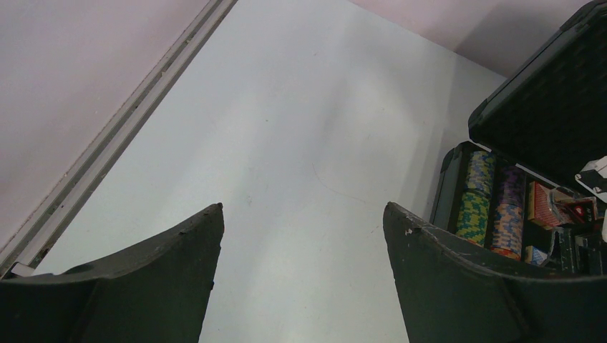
the spot at pixel [293, 66] range from camera (centimetres)	50.5
camera-nearest of the spot at pixel [336, 43] and the spot at pixel [248, 89]	spot at pixel [248, 89]
the spot at pixel [314, 171] distance to camera (centimetres)	43.9
